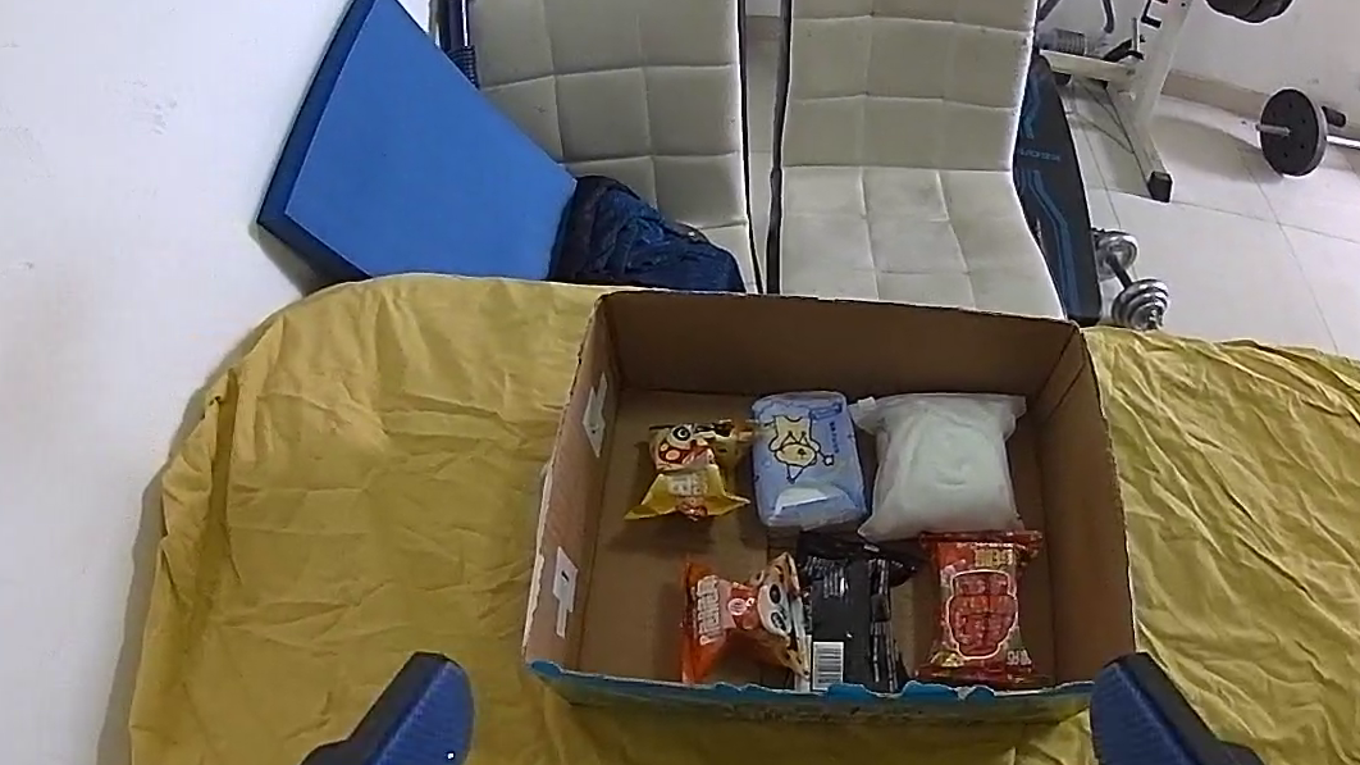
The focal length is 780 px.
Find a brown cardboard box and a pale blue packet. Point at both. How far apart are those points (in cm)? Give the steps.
Brown cardboard box: pixel (661, 356), depth ≈ 56.7 cm
Pale blue packet: pixel (804, 455), depth ≈ 55.5 cm
Gap in the image plane ≈ 12.7 cm
Depth gap = 56.7 - 55.5 = 1.2 cm
Straight-line distance = √(gap in the image plane² + depth gap²) = √(12.7² + 1.2²) = 12.8 cm
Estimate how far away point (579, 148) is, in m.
1.037
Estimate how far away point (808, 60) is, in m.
1.089
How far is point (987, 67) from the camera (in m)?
1.084
